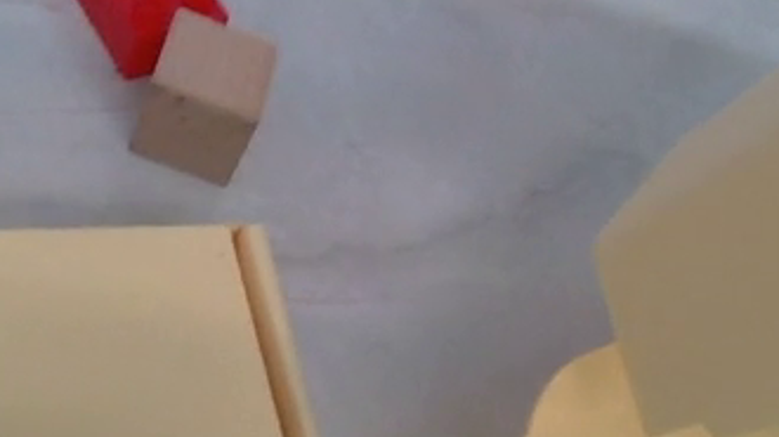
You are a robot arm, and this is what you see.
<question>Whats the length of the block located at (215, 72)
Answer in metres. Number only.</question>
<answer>0.040</answer>
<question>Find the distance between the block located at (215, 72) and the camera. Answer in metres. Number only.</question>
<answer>0.246</answer>
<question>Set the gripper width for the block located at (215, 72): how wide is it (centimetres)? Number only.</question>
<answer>2.9</answer>
